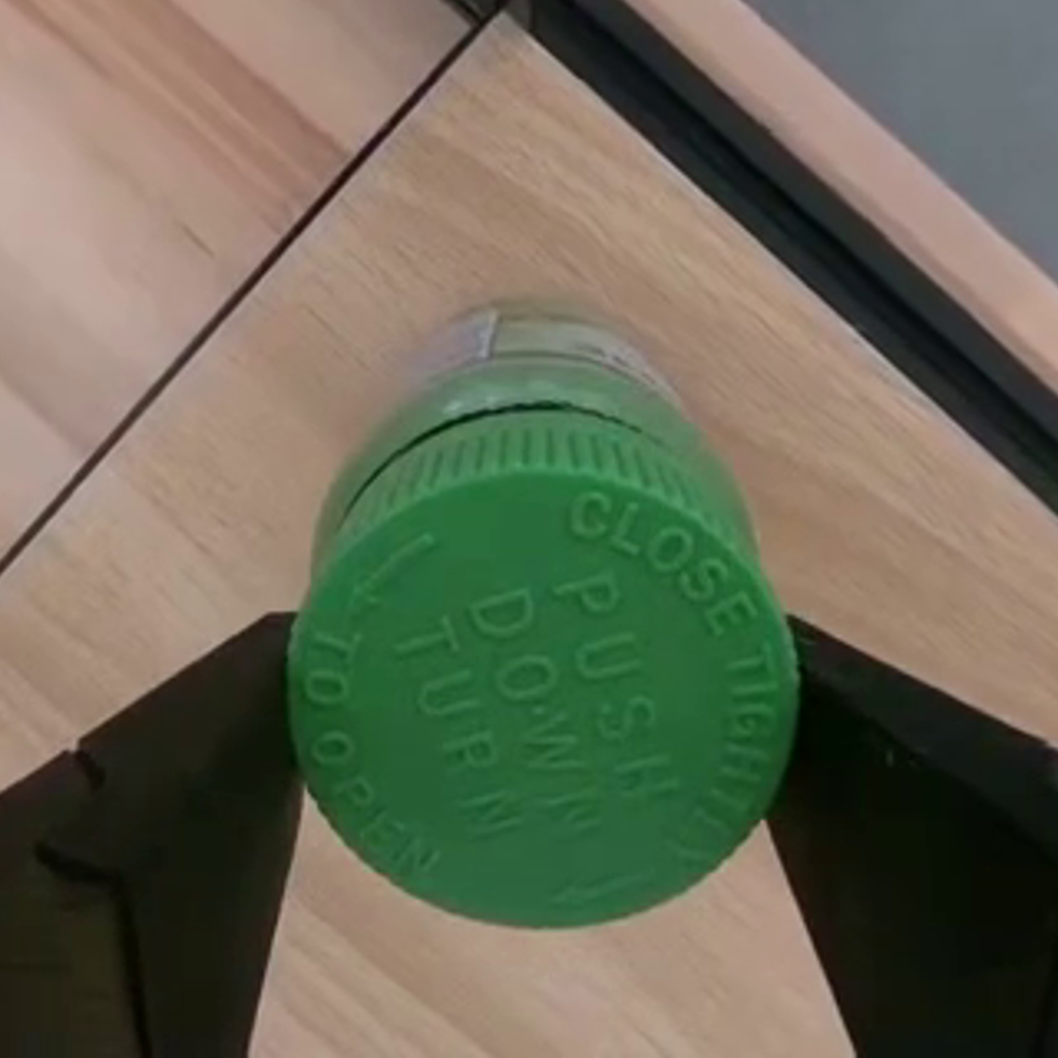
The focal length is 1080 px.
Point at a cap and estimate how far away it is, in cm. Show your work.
Pixel: (543, 649)
Edges: (542, 411), (542, 924)
Apparent size = 924 − 411 = 513 px
Real size ≈ 4.8 cm
Depth = focal length × real size ÷ apparent size = 1080 × 4.8 ÷ 513 = 10.1 cm
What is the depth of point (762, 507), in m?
0.190
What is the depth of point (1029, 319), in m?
0.211
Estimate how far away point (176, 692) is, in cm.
8.5
